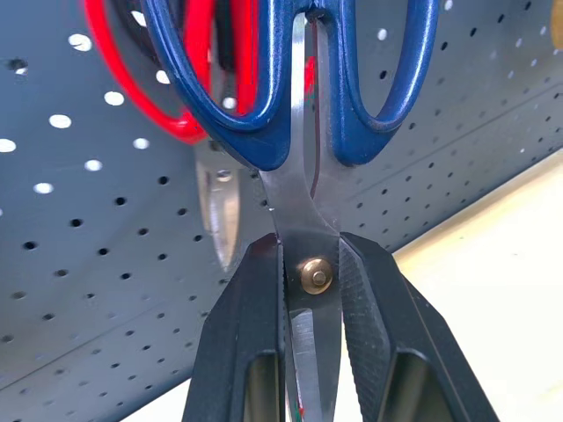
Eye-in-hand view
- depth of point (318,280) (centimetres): 9.3
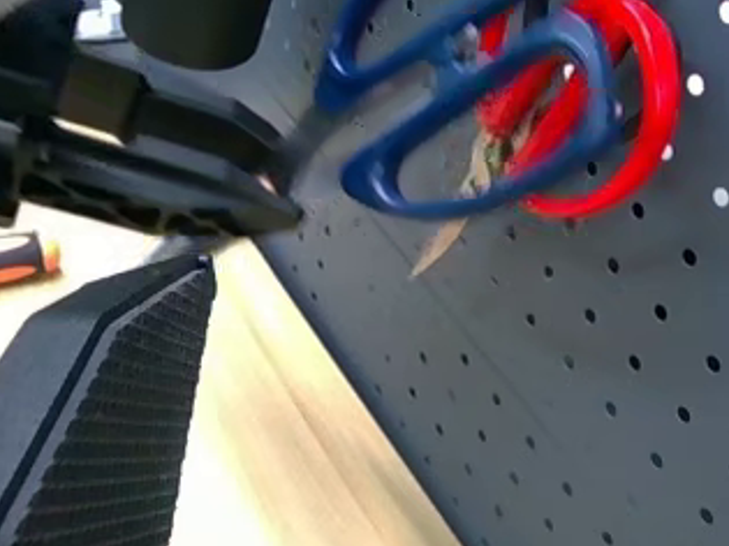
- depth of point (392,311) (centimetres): 43.2
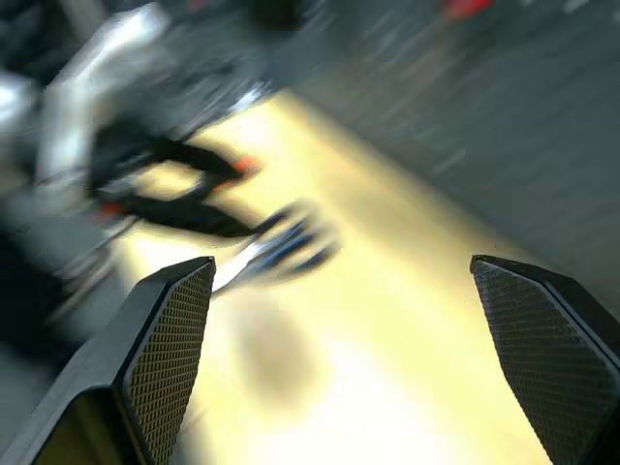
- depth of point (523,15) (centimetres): 20.4
